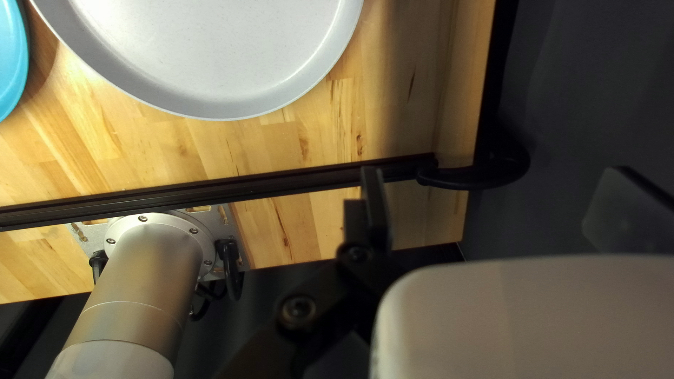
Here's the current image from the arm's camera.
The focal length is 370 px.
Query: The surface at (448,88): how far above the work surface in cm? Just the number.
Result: 0.0
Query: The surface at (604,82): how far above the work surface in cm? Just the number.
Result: 4.6
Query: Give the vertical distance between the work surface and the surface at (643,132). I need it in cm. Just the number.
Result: 9.3
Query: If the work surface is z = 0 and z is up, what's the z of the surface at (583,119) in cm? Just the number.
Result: 4.3
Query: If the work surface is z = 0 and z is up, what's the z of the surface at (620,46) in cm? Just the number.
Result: 4.6
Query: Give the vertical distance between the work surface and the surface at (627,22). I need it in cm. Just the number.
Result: 4.5
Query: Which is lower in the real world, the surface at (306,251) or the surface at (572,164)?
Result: surface at (306,251)
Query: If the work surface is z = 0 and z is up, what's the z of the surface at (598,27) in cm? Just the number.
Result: 2.4
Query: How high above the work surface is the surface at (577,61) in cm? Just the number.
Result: 1.8
